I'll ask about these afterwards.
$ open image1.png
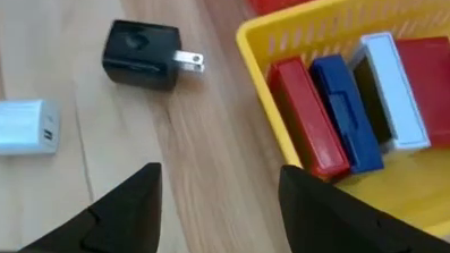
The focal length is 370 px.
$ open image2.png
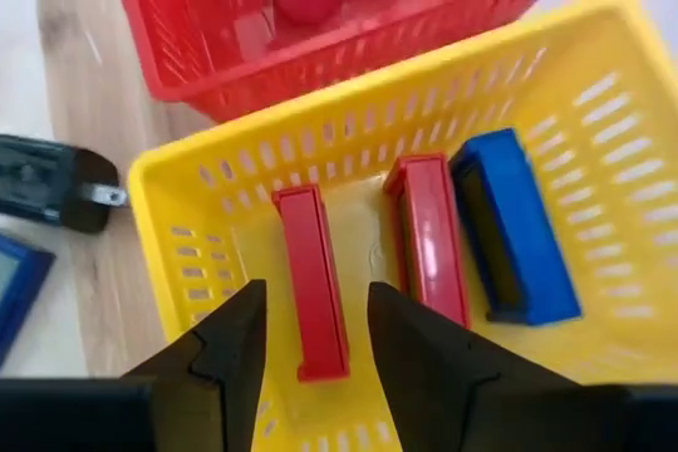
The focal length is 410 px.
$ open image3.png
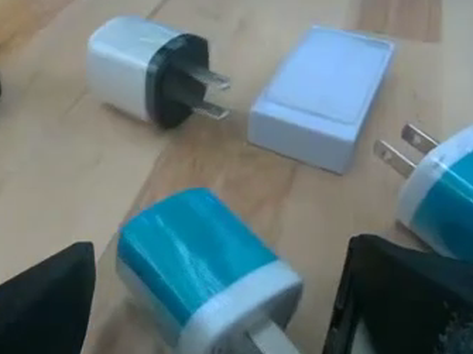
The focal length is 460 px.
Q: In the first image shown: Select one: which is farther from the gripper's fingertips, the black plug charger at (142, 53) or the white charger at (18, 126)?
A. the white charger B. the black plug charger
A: A. the white charger
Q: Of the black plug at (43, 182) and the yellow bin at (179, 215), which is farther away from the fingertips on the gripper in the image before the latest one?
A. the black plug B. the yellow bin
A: A. the black plug
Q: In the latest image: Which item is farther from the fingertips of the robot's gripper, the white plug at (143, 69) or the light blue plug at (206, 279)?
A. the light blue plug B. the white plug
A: B. the white plug
